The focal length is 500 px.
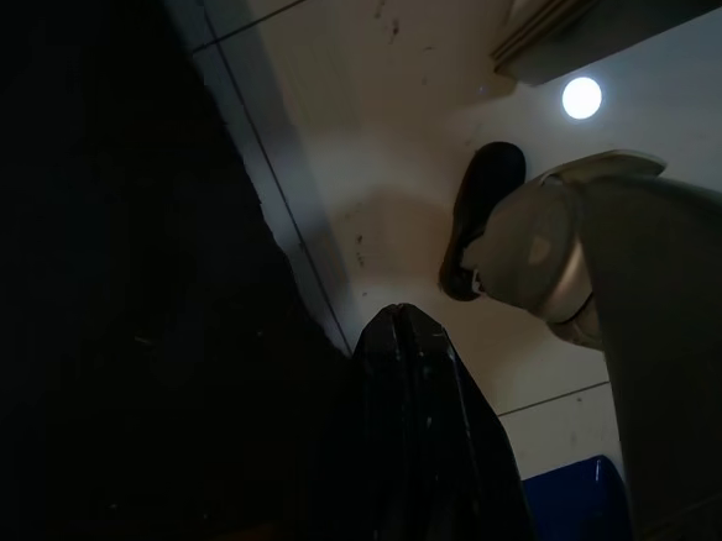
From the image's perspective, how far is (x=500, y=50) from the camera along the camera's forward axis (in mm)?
530

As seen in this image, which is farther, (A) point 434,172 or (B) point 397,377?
(A) point 434,172

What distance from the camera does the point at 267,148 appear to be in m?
0.579

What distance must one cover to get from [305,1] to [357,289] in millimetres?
340

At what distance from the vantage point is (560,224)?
238mm

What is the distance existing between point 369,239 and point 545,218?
364 millimetres

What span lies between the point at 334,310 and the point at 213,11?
0.374 meters

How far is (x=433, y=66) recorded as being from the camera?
55.8 centimetres

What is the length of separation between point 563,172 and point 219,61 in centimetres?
43.7

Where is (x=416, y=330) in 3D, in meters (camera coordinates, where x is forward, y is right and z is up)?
(0.091, 0.010, -0.011)

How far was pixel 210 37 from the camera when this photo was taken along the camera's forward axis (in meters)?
0.548

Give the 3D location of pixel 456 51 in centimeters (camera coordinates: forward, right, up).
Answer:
(55.2, 10.9, 24.9)

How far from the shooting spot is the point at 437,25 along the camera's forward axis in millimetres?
546

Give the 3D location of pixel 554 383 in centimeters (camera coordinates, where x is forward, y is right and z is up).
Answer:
(66.0, 26.0, -15.2)

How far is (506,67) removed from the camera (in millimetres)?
524

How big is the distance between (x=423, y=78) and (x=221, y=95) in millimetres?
233

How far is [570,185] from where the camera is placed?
0.247 metres

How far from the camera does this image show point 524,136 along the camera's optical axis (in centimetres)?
58.0

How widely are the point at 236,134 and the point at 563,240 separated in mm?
442

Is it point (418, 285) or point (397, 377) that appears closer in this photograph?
point (397, 377)

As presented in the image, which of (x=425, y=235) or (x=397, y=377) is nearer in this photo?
(x=397, y=377)
